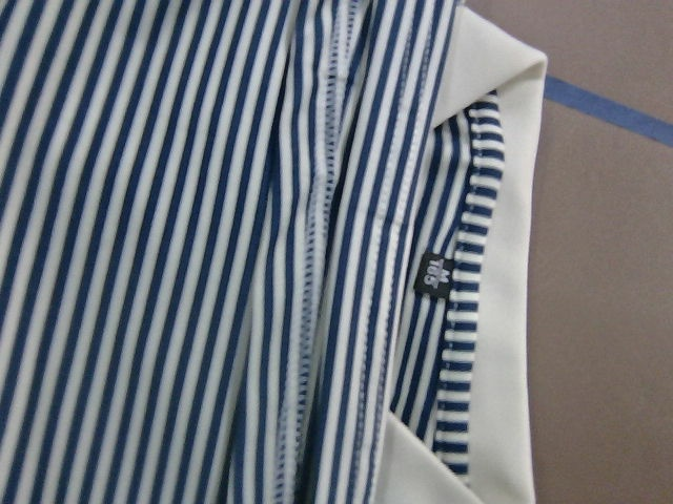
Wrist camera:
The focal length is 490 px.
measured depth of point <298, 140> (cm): 15.1
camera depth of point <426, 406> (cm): 15.9
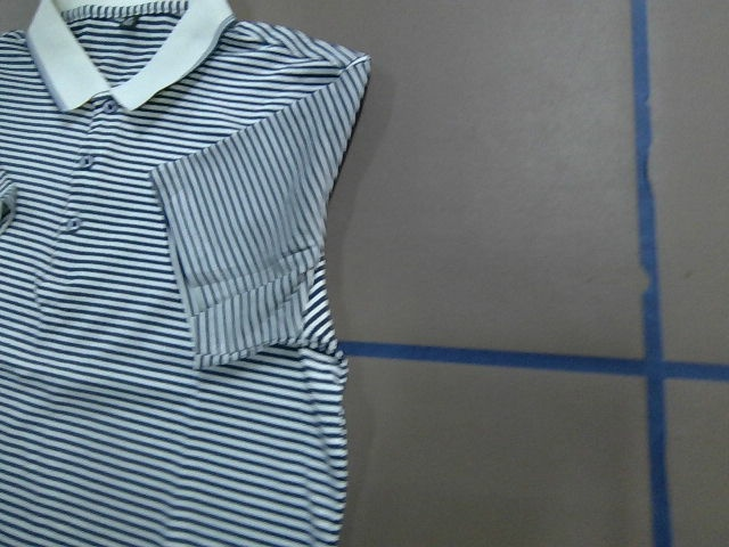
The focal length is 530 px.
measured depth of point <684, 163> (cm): 32.7
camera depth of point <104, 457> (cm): 34.7
